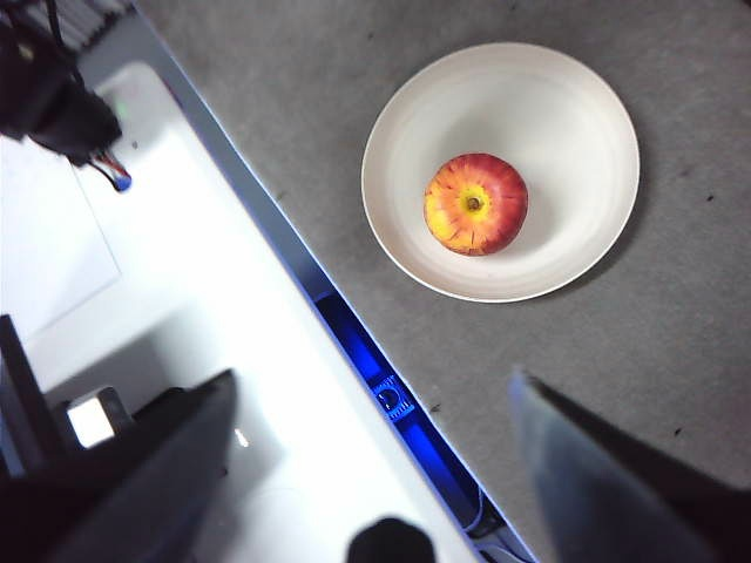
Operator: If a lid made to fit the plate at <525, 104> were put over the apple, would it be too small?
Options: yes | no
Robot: no
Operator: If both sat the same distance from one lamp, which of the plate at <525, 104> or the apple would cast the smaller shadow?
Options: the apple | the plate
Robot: the apple
